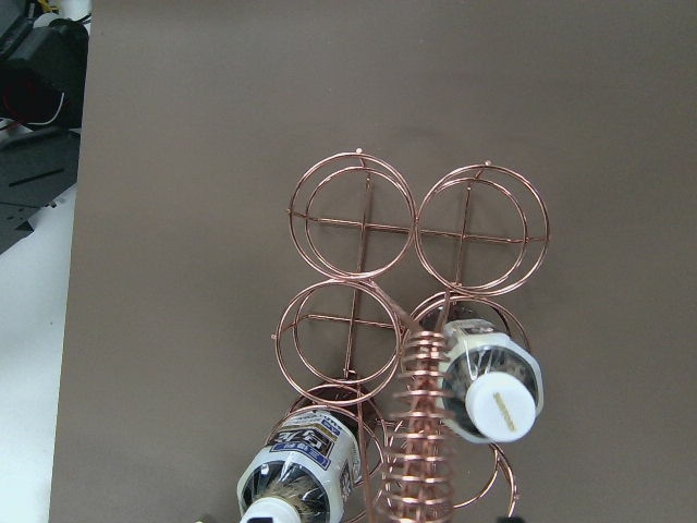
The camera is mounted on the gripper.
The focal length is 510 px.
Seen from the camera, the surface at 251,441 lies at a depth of 470 millimetres.
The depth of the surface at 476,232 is 444 millimetres.
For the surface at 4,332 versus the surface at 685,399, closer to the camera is the surface at 685,399.
